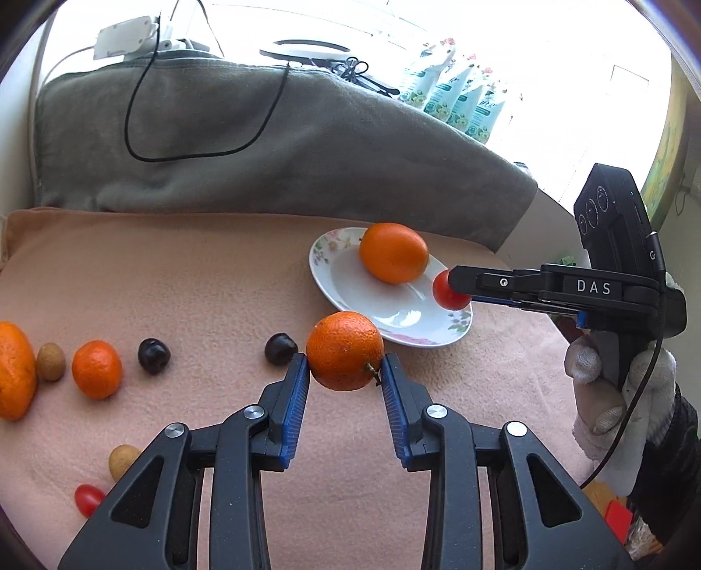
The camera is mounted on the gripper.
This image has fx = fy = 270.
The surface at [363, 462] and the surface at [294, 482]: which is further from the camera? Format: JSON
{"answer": "surface at [363, 462]"}
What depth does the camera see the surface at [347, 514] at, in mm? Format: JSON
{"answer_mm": 121}
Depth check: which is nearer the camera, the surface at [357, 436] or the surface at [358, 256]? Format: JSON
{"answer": "surface at [357, 436]"}
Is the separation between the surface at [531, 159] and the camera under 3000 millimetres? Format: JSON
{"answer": true}
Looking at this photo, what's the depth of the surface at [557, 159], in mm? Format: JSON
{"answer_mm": 1260}
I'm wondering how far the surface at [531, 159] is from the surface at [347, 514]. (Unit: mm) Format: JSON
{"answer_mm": 1871}
